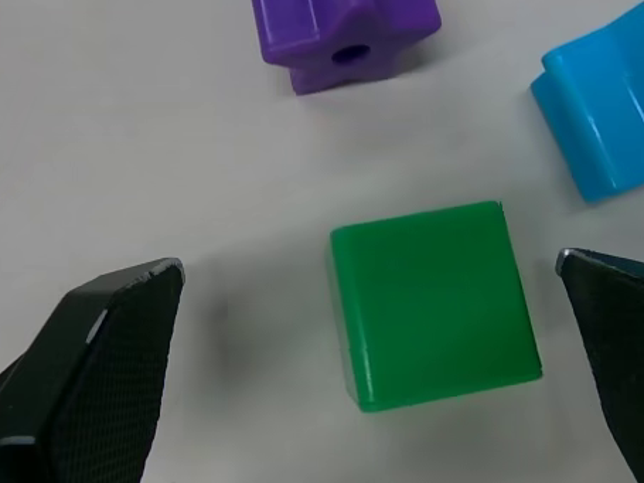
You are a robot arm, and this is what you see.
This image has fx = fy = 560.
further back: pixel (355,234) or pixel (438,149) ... pixel (438,149)
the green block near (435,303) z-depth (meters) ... 0.089
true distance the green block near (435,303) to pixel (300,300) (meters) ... 0.034
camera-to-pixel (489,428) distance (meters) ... 0.104
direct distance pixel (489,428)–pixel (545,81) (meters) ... 0.067
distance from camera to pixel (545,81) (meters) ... 0.108
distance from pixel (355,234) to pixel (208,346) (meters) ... 0.041
